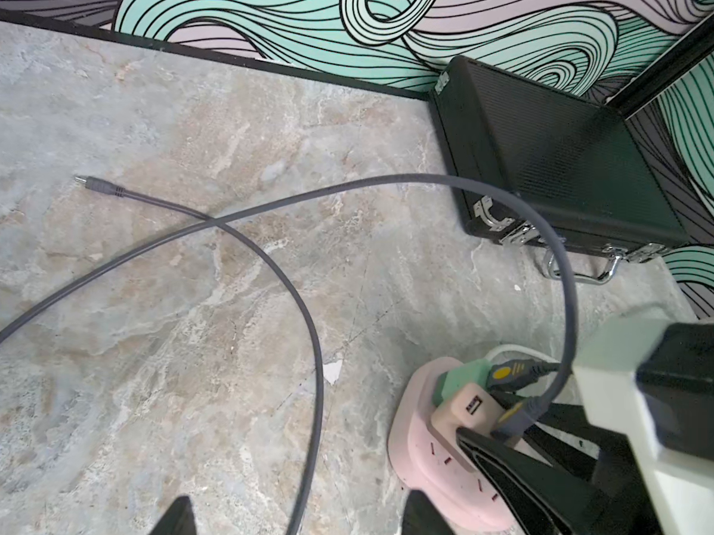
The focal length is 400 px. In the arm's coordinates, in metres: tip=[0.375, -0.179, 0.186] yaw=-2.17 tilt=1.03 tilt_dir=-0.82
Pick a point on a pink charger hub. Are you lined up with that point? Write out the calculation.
Pink charger hub: pixel (435, 470)
Going straight down, the gripper lands at: (198, 516)
Error right in the image ≈ 0.155 m
Error up in the image ≈ 0.025 m
Image right, in the arm's axes = (cos(yaw), sin(yaw)) = (cos(-2.17), sin(-2.17)) = (-0.564, -0.826)
Image up, in the arm's axes = (-sin(yaw), cos(yaw)) = (0.826, -0.564)
Move = error right × image right + error up × image up = 0.155 × (-0.564, -0.826) + 0.025 × (0.826, -0.564) = (-0.067, -0.142) m
Target = tip + move = (0.375, -0.179) + (-0.067, -0.142) = (0.308, -0.321) m
Length of the move = √((-0.067)² + (-0.142)²) = 0.157 m
Lined up (within 0.02 m)? 0.157 ≥ 0.02, so no
